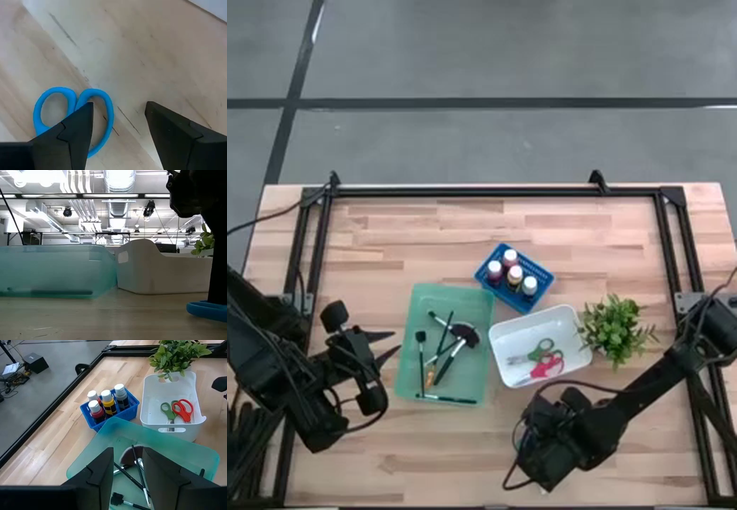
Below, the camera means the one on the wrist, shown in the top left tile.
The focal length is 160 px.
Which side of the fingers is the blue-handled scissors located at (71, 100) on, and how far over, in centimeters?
left: 3.6
